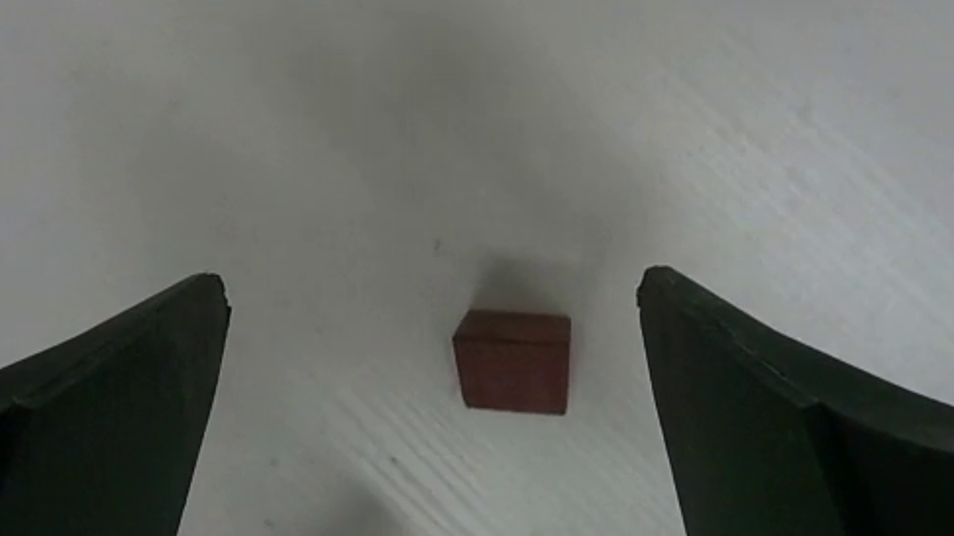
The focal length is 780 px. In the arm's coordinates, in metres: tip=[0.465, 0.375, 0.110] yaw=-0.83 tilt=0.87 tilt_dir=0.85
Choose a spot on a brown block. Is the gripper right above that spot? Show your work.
Brown block: pixel (509, 352)
Going straight down, the gripper lands at: (474, 250)
Offset right in the image ≈ 0.011 m
Offset up in the image ≈ -0.024 m
Image right, in the arm's axes = (cos(yaw), sin(yaw)) = (cos(-0.83), sin(-0.83)) = (0.675, -0.738)
Image up, in the arm's axes = (-sin(yaw), cos(yaw)) = (0.738, 0.675)
Move = offset right * image right + offset up * image up = 0.011 * (0.675, -0.738) + (-0.024) * (0.738, 0.675) = (-0.010, -0.024) m
Goal = tip + move = (0.465, 0.375) + (-0.010, -0.024) = (0.455, 0.351) m
Length of the move = sqrt((-0.010)^2 + (-0.024)^2) = 0.026 m
Lined up (within 0.02 m)? 0.026 >= 0.02, so no
